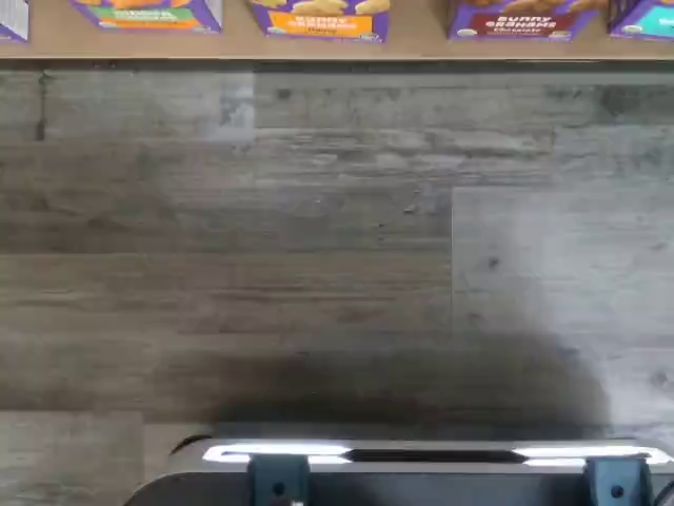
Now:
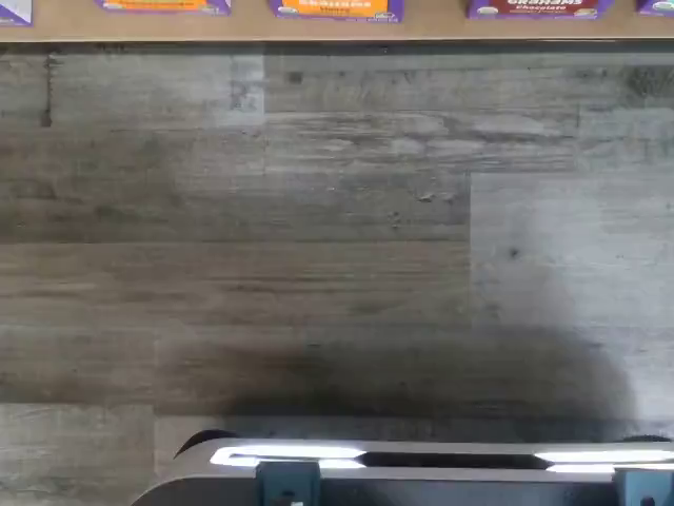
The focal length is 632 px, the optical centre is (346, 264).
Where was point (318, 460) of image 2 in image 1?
[307, 455]
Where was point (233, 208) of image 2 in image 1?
[223, 219]
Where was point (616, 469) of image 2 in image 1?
[587, 460]
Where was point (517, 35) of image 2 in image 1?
[495, 56]
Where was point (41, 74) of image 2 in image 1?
[35, 89]
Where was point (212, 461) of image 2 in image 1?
[205, 458]
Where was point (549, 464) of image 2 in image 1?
[525, 458]
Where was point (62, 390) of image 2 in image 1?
[53, 398]
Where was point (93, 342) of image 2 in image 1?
[84, 350]
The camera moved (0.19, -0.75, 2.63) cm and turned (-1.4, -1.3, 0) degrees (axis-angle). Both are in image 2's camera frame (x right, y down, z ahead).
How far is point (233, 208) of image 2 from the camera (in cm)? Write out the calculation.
In image 1: (223, 219)
Lens distortion: small
Without the rotation = (223, 219) rotated by (1.4, 1.3, 0) degrees = (238, 204)
Disparity in x = 238 − 233 = 5 px, too small to triangulate
Depth by eye ≈ 77.5 cm
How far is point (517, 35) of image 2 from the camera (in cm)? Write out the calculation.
In image 1: (495, 56)
Lens distortion: small
Without the rotation = (495, 56) rotated by (1.4, 1.3, 0) degrees = (512, 38)
Disparity in x = 512 − 517 = -5 px, too small to triangulate
Depth by eye ≈ 68.7 cm
